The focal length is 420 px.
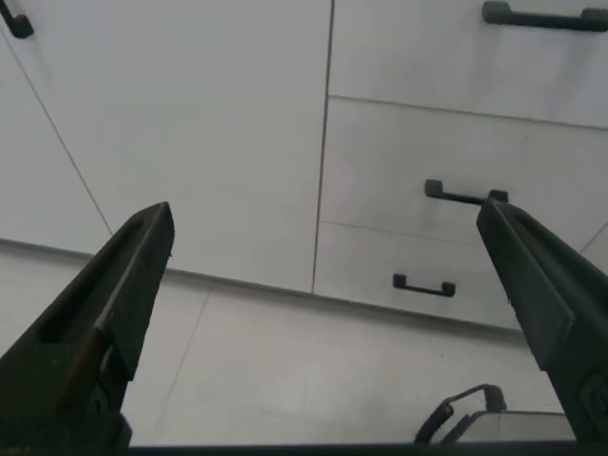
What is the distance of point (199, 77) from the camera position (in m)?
0.45

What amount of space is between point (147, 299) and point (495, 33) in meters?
0.40

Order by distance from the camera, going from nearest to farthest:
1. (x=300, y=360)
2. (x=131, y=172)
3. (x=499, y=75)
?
(x=499, y=75)
(x=131, y=172)
(x=300, y=360)

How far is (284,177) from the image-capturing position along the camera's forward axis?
548 mm

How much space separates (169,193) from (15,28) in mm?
264

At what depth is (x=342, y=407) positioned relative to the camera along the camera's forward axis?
72.5 cm

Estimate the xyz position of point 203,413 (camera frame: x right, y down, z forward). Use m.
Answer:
(-0.175, 0.319, 0.694)

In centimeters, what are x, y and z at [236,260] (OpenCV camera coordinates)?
(-12.1, 5.6, 71.2)

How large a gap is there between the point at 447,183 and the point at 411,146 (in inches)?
2.95

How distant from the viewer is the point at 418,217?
566mm

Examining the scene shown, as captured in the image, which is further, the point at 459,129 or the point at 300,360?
the point at 300,360

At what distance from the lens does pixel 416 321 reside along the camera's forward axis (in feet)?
2.78

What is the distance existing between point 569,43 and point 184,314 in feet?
2.39

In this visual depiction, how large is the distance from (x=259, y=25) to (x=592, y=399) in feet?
1.34

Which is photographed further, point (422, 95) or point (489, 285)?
point (489, 285)

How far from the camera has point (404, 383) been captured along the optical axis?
766mm

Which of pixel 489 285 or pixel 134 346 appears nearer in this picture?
pixel 134 346

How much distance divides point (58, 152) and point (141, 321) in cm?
59.1

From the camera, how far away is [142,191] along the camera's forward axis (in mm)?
615

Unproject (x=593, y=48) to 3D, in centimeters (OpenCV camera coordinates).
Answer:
(26.0, -16.2, 37.2)

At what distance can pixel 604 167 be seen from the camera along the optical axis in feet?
1.52

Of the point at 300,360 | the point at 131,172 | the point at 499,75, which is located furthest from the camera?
the point at 300,360

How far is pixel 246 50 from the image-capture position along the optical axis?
0.42m
